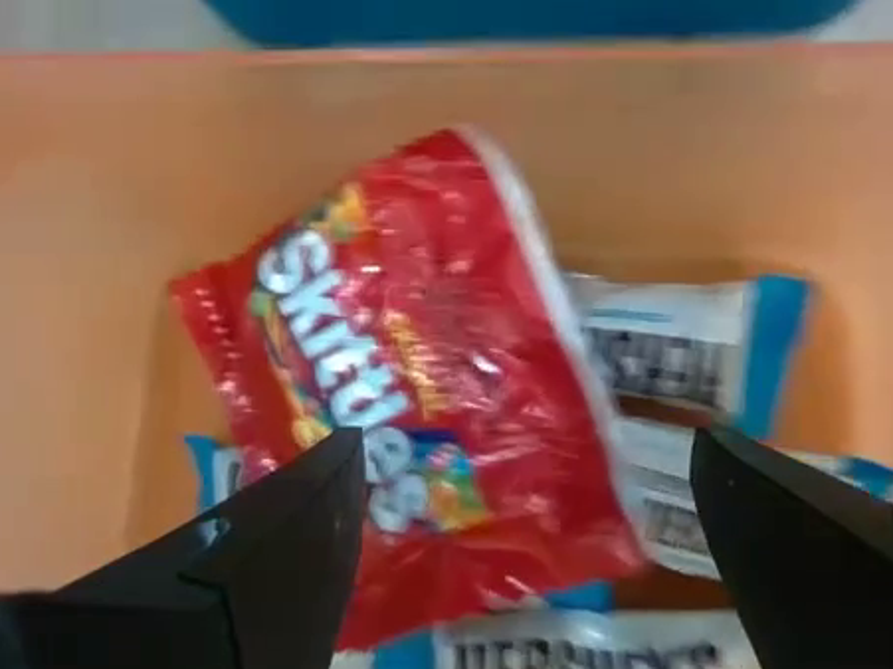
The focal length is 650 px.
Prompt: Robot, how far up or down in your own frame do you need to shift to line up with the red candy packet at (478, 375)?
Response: Up by 1.1 centimetres.

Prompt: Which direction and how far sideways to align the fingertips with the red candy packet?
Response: Left by 1.2 centimetres.

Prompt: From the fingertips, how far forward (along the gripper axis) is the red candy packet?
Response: ~1.2 centimetres.

